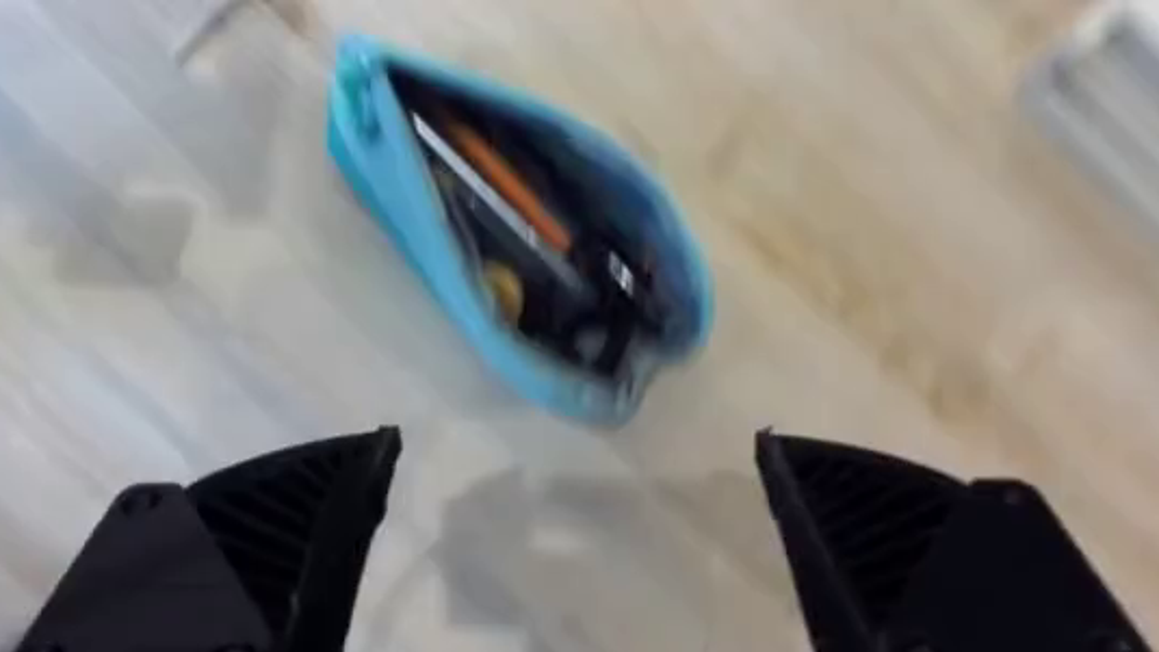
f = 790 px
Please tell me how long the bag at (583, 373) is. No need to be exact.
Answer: 21 centimetres
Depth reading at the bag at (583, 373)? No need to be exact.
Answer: 39 centimetres
